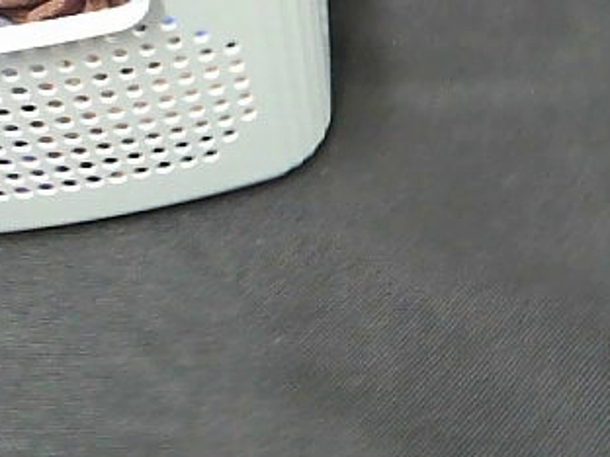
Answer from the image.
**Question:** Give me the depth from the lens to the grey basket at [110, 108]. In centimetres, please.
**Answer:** Its depth is about 38.2 cm.

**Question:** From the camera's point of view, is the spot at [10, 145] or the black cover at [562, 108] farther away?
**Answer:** The black cover at [562, 108] is farther.

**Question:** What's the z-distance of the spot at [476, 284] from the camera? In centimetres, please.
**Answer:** The depth is 40.9 cm.

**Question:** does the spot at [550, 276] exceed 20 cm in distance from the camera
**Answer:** Yes

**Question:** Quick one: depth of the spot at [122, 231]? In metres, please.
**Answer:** 0.449 m.

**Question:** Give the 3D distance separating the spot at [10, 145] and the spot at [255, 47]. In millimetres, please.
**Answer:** About 107 mm apart.

